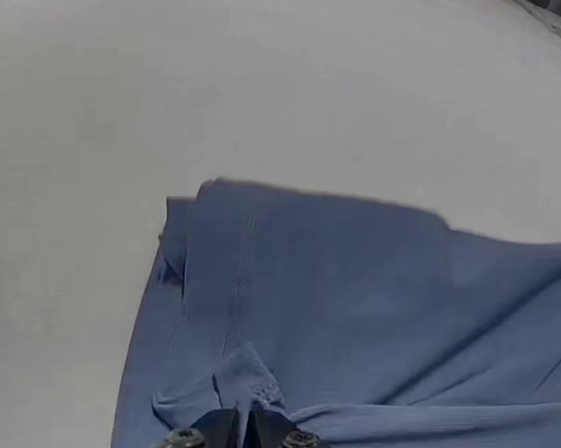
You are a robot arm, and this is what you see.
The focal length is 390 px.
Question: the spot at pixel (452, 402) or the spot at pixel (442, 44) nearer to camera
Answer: The spot at pixel (452, 402).

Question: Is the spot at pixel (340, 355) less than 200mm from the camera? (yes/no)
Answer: Yes.

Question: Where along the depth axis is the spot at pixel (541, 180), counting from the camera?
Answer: 252mm.

